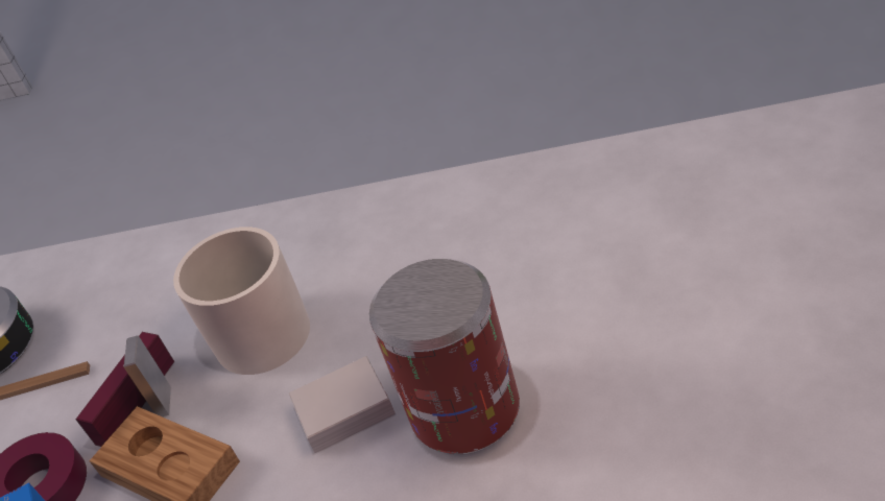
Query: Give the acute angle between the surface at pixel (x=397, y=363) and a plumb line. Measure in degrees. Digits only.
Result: 1
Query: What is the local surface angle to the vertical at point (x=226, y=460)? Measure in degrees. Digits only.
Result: 1
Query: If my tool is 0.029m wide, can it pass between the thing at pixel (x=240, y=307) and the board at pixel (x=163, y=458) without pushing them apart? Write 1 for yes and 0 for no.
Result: 1
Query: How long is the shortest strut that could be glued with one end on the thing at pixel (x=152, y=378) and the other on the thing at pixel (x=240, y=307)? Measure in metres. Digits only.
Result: 0.037
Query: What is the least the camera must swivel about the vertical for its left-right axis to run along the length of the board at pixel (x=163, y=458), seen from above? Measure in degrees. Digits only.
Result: 31
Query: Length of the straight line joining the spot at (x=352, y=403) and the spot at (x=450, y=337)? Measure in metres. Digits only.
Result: 0.130
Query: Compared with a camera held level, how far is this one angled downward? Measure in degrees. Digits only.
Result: 42
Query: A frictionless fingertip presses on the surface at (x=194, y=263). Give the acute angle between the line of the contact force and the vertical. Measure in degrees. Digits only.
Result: 90
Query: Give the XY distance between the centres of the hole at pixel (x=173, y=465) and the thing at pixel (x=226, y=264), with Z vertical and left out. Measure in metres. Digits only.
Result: 0.129
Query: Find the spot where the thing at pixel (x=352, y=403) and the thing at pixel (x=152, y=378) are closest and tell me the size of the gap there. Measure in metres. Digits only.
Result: 0.097
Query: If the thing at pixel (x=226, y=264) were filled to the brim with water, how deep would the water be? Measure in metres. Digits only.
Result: 0.074
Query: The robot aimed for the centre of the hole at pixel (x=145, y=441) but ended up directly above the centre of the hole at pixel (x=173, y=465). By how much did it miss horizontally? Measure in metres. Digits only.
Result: 0.035
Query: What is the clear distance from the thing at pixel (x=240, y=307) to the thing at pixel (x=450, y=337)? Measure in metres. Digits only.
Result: 0.107
